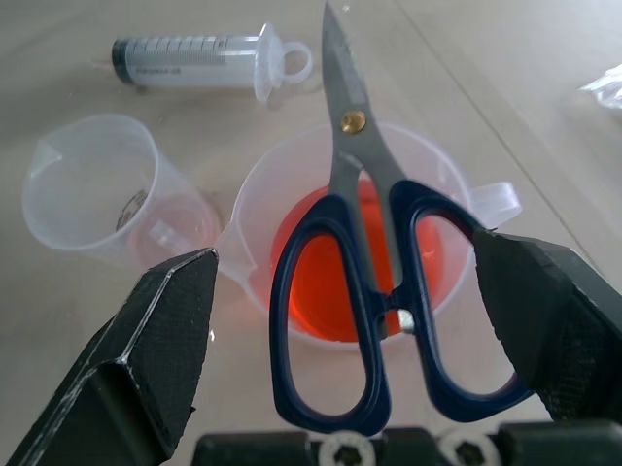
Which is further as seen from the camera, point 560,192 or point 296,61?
point 296,61

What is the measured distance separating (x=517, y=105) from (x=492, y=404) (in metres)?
0.226

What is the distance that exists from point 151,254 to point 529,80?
0.265 metres

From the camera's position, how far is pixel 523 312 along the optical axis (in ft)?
0.251

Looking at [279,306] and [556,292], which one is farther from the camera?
[279,306]

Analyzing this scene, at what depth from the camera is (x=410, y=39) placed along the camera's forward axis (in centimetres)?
28.0

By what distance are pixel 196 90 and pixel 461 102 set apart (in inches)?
7.69

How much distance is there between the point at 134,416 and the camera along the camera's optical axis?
62 millimetres

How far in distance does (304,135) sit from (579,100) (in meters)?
0.214

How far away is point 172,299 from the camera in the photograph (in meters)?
0.073

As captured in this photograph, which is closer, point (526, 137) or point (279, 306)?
point (279, 306)

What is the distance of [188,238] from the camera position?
0.210 meters

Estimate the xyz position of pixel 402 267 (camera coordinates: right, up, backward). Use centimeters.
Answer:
(2.6, -0.9, -10.6)

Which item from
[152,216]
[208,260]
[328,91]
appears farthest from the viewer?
[152,216]

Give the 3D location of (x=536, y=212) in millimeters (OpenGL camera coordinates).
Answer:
(137, 14, -227)

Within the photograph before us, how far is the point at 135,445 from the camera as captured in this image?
0.062 meters

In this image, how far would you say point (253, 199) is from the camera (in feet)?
0.471

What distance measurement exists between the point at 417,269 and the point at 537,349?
0.037m

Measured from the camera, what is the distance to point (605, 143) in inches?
9.18

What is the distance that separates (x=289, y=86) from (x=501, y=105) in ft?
0.485

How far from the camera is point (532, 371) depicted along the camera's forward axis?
0.242ft

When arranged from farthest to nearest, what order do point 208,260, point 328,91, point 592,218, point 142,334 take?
point 592,218 > point 328,91 > point 208,260 > point 142,334

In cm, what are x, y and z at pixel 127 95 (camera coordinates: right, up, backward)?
(-14.5, 11.3, -30.3)
